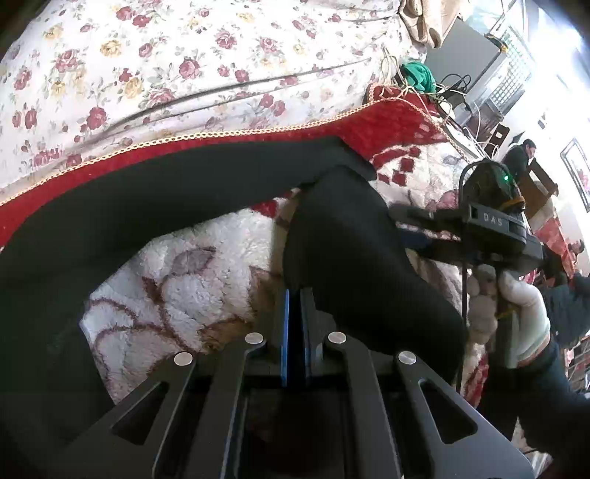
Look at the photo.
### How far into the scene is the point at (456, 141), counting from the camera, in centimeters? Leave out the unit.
34.2

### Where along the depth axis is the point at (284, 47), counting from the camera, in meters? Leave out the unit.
0.240

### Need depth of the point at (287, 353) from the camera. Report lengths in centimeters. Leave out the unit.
7.5

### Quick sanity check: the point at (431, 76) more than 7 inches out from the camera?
yep

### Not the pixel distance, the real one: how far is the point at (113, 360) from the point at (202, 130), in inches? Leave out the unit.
10.4

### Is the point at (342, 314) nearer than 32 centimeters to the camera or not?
yep

